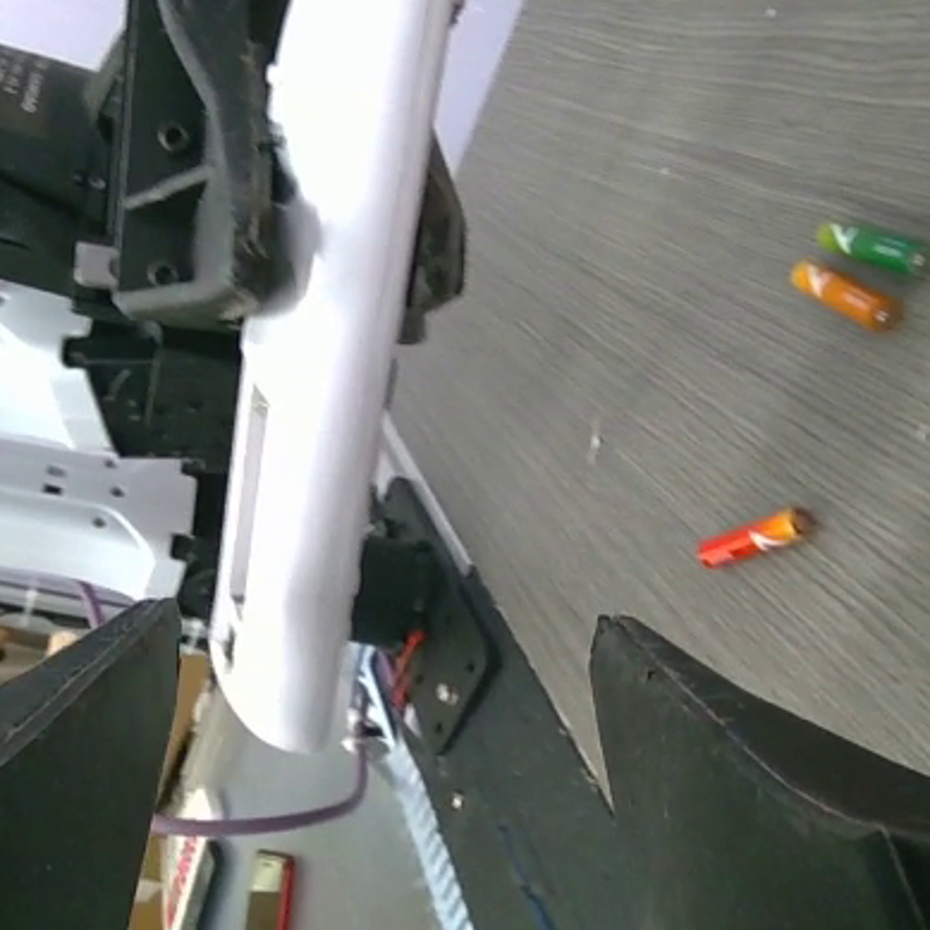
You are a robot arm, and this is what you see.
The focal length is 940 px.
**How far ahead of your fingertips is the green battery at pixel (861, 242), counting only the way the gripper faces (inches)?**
~6.7 in

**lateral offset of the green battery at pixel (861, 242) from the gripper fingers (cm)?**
right by 14.7 cm

